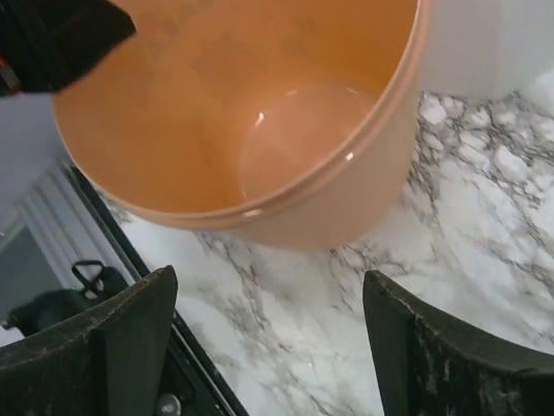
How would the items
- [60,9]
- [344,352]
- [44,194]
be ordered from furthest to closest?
[44,194], [344,352], [60,9]

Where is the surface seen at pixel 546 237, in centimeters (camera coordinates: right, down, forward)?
(24.7, 2.7, 36.7)

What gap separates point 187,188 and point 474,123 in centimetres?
29.1

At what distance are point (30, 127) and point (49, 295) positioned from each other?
10.51 inches

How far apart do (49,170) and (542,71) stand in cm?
62.8

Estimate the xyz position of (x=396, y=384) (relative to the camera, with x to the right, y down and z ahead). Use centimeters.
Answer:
(3.0, 4.5, 10.1)

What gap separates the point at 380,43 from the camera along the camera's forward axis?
36.1 centimetres

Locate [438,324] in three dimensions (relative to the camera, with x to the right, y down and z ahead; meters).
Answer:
(0.036, 0.026, 0.089)

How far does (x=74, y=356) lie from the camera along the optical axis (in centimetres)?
7.9

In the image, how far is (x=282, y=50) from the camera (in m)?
0.43

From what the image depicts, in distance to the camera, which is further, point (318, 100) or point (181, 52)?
point (318, 100)

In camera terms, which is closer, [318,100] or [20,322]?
[20,322]

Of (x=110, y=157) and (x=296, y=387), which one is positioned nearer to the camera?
(x=110, y=157)

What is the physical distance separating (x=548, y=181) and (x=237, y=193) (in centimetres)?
31.5

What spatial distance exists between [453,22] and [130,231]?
42.3 centimetres

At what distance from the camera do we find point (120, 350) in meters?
0.10

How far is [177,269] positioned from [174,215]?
29.2cm

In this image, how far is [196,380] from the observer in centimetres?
44.9

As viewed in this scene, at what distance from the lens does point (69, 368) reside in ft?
0.25

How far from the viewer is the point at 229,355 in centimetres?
44.2

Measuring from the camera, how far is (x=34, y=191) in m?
0.60

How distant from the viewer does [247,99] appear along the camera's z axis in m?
0.47

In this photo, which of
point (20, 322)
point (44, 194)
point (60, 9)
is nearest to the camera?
point (60, 9)
